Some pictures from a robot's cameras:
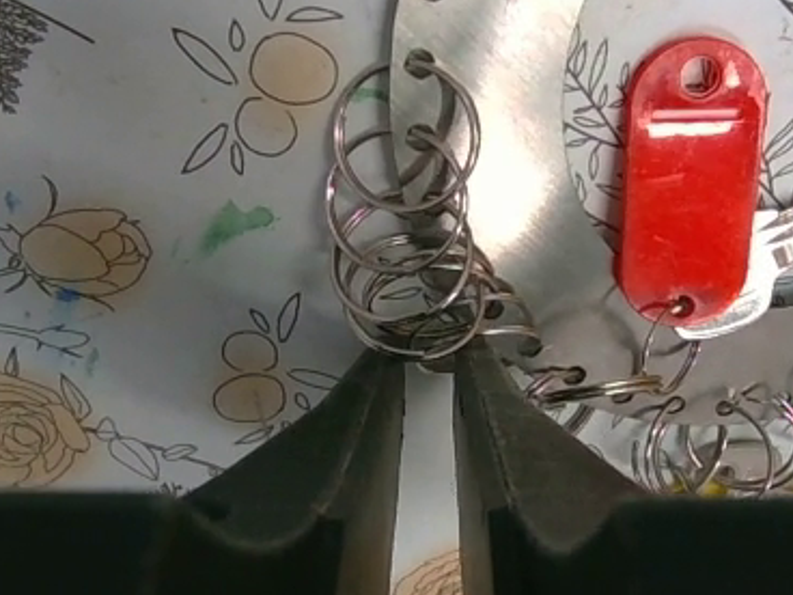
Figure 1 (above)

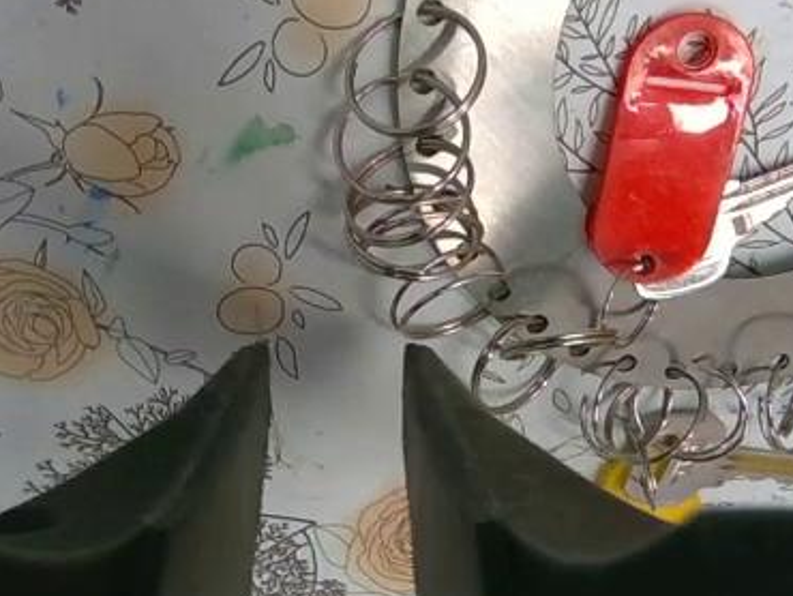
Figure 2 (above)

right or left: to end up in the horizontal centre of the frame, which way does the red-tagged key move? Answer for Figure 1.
Left.
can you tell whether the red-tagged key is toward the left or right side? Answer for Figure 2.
Right.
